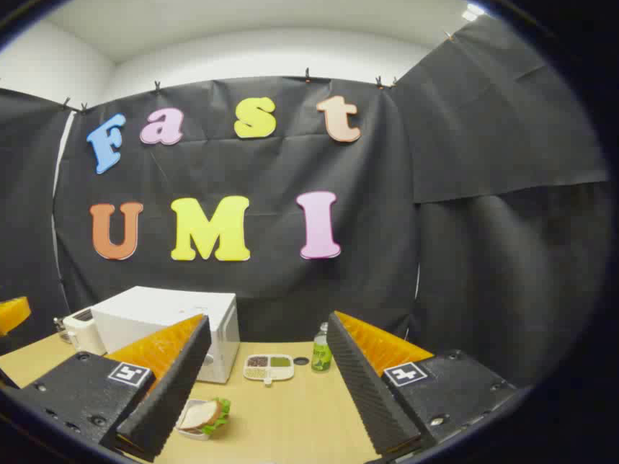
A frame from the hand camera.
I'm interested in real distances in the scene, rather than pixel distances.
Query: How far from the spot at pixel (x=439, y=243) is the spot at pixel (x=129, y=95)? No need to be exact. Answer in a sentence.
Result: The distance is about 1910 mm.
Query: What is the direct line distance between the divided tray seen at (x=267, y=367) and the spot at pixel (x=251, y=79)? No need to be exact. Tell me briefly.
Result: Close to 1466 mm.
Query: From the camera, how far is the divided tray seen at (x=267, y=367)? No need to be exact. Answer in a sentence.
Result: Its depth is about 629 mm.
